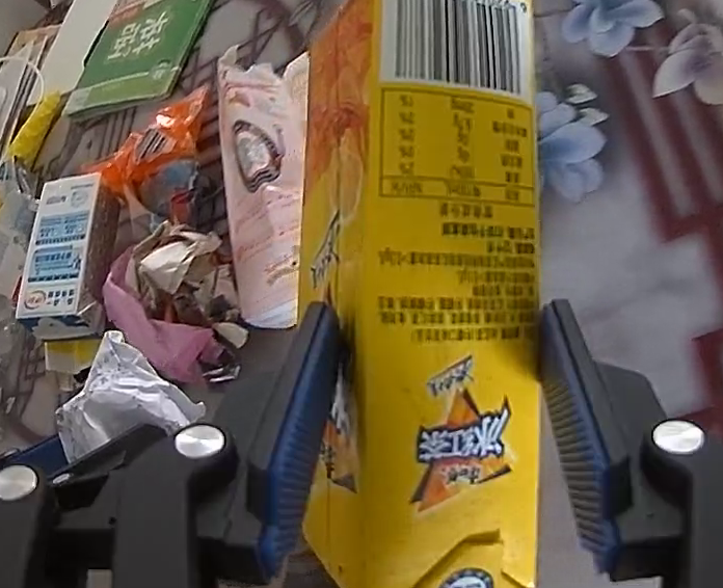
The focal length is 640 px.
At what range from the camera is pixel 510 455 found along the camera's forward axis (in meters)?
0.115

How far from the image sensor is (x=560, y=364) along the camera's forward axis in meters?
0.100

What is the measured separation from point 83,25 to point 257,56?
14.99 inches

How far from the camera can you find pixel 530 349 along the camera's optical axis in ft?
0.380

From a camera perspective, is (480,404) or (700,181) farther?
(700,181)

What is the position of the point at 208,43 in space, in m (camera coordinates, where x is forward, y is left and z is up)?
(0.505, 0.135, 0.207)

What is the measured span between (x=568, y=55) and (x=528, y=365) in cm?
24.0

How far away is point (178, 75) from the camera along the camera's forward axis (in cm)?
50.7

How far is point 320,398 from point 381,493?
0.022 m

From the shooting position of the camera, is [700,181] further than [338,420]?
Yes

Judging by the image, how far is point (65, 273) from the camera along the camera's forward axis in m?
0.381

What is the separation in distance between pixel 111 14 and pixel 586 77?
56.9 cm

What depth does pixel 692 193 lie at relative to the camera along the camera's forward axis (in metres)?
0.241

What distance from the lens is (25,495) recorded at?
2.91 inches

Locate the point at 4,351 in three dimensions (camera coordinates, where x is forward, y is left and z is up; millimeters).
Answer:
(520, 325, -68)

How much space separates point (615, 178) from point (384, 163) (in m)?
0.193

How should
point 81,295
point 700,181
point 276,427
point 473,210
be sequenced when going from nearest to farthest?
point 276,427, point 473,210, point 700,181, point 81,295

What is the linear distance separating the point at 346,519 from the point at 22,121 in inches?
29.78

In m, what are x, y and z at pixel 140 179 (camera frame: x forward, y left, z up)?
(0.394, 0.144, 0.069)

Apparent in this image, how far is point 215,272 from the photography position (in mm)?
336

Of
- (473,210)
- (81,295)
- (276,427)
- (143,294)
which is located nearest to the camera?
(276,427)

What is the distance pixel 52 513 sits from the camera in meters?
0.076

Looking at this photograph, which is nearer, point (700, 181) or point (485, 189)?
point (485, 189)
